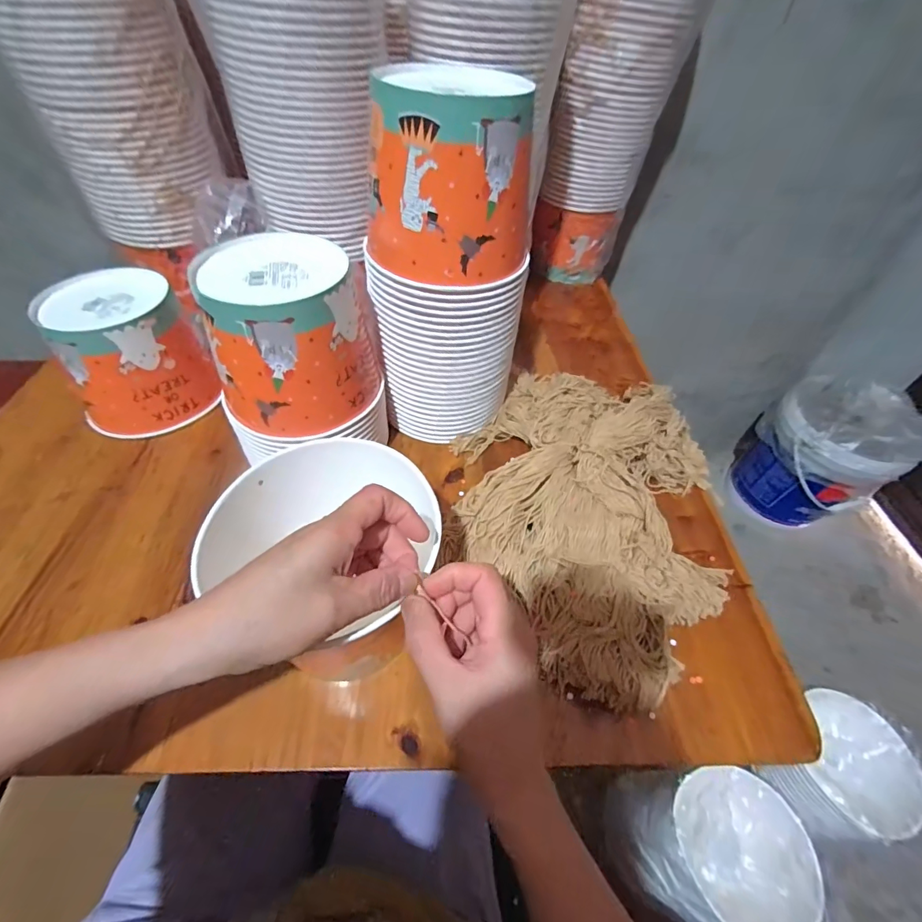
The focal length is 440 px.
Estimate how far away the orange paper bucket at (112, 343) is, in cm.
51.1
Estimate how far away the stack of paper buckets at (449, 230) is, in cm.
45.3
